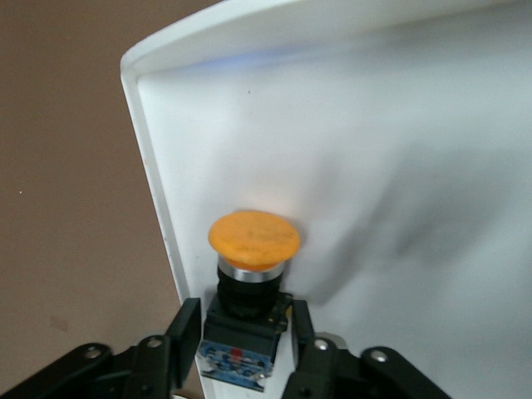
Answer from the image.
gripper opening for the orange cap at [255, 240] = 3.7 cm.
